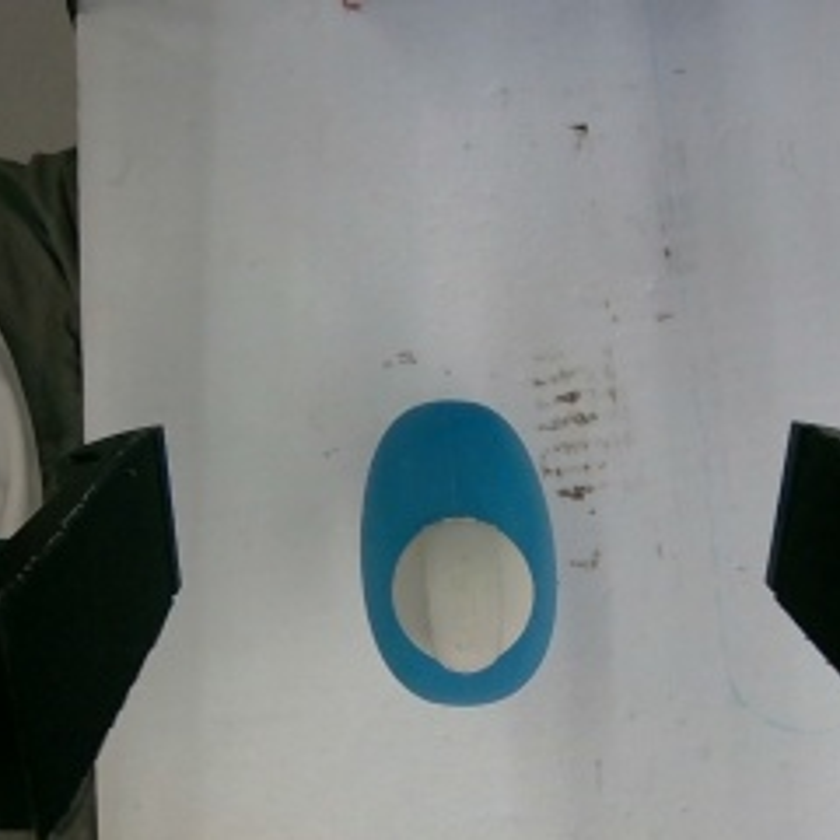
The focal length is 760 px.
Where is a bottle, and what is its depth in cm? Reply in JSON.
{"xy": [456, 540], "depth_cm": 17.1}
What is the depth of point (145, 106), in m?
0.391
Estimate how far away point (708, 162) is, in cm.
37.3
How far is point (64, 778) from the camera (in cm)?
7.3
